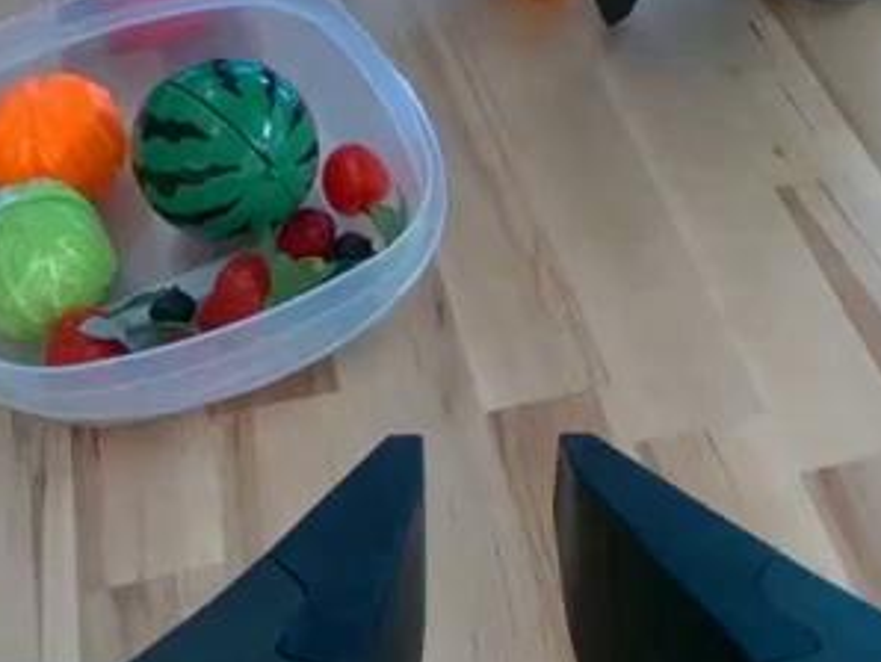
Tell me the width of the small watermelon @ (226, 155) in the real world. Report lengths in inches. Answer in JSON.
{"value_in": 2.3}
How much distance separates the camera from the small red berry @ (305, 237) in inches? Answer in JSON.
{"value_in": 12.5}
